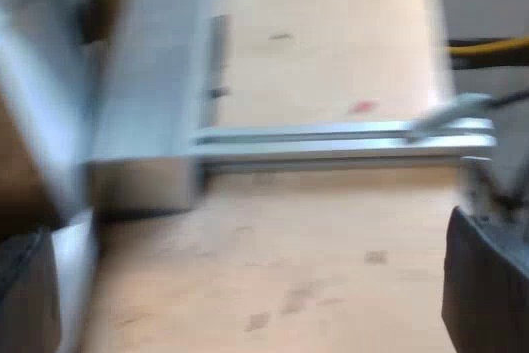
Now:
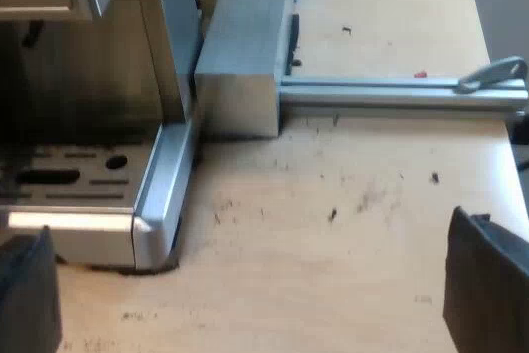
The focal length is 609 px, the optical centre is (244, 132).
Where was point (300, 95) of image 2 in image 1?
[223, 155]
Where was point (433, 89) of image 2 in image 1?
[378, 138]
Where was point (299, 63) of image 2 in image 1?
[226, 92]
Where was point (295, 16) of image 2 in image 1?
[220, 19]
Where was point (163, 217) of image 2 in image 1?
out of view
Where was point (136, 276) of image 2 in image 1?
out of view
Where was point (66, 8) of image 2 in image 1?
out of view
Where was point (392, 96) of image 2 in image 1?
[331, 152]
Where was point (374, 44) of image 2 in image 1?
[312, 59]
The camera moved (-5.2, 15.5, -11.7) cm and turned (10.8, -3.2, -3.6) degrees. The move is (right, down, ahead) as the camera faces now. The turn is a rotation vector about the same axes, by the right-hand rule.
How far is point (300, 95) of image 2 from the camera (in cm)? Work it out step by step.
Match in image 1: (223, 155)
Lens distortion: small
Corrected for the turn = (223, 155) rotated by (-10.8, 3.2, 3.6) degrees = (252, 272)
Disparity in y = 272 - 95 = 177 px
Pixels from centre = 272 - 132 = 140 px
Depth = (focal length * move down - pixels from centre * move ahead) / disparity = (609 * 15.5 - 140 * (-11.7)) / 177 = (9439.5 - (-1638)) / 177 = 11077.5 / 177 = 62.6 cm
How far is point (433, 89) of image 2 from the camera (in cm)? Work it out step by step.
Match in image 1: (378, 138)
Lens distortion: small
Corrected for the turn = (378, 138) rotated by (-10.8, 3.2, 3.6) degrees = (413, 265)
Disparity in y = 265 - 89 = 176 px
Pixels from centre = 265 - 132 = 133 px
Depth = (focal length * move down - pixels from centre * move ahead) / disparity = (609 * 15.5 - 133 * (-11.7)) / 176 = (9439.5 - (-1556.1)) / 176 = 10995.6 / 176 = 62.5 cm
